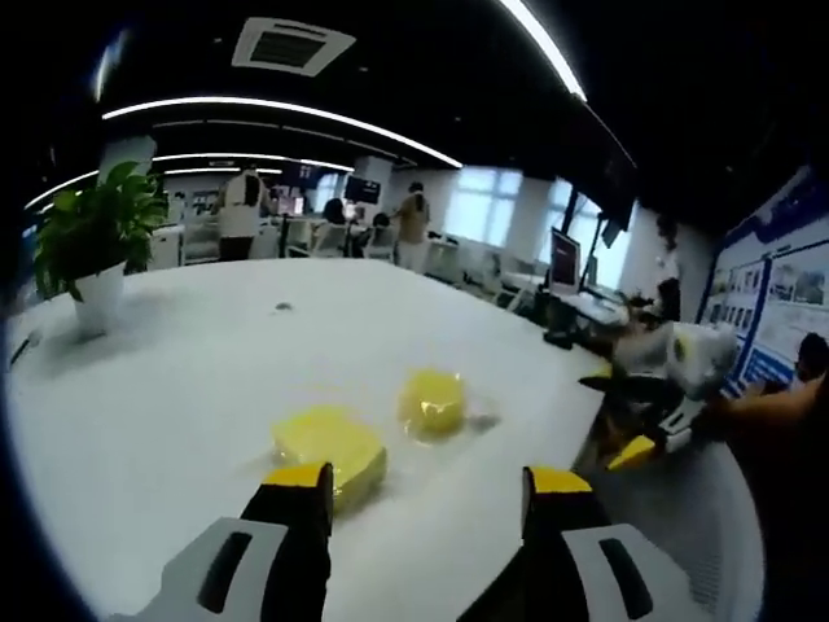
Not the length, the width: how wide is the yellow silicone block at (433, 401)?
A. 4.3 in
B. 3.1 in
C. 2.2 in
D. 6.0 in
B
What depth would a depth sensor at the camera report for the yellow silicone block at (433, 401)?
A. 12.0 in
B. 20.7 in
A
